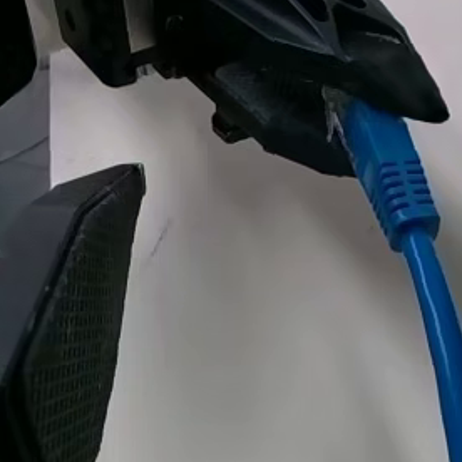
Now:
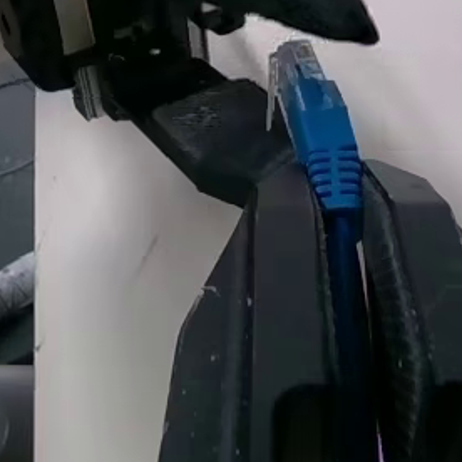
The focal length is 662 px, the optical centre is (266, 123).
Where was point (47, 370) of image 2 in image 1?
hidden
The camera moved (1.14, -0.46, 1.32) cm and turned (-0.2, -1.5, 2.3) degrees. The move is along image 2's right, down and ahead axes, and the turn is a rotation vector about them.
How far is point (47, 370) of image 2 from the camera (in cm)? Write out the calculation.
Match in image 1: hidden, so can't triangulate
Depth ≈ 21.2 cm
